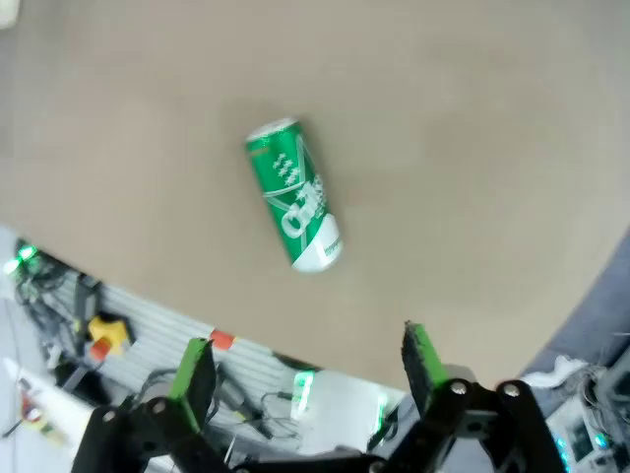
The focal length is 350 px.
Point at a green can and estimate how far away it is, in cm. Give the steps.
Position in the image: (293, 209)
Opposite edges: (268, 207), (323, 186)
Size in pixels = √((323 − 268)² + (207 − 186)²) = 59 px
True size ≈ 5.1 cm
Depth = focal length × true size / size in pixels = 350 × 5.1 / 59 = 30.3 cm
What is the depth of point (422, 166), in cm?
30.2
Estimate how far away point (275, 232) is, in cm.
35.9
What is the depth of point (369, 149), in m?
0.304
